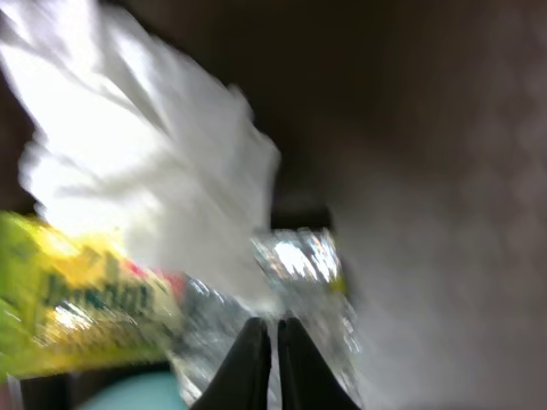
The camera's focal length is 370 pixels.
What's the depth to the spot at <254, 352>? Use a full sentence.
The depth of the spot at <254, 352> is 2.9 inches.

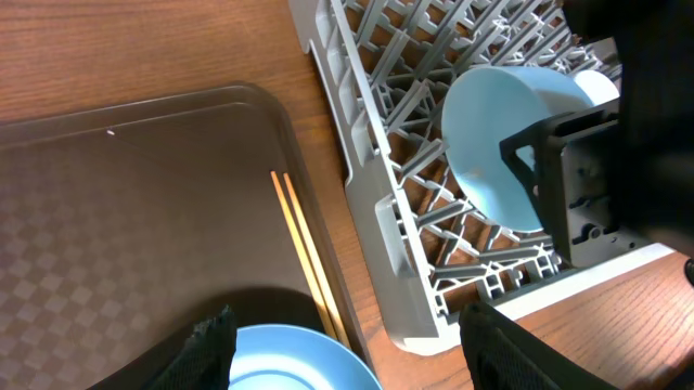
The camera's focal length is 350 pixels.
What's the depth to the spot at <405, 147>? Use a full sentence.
The depth of the spot at <405, 147> is 14.8 inches.

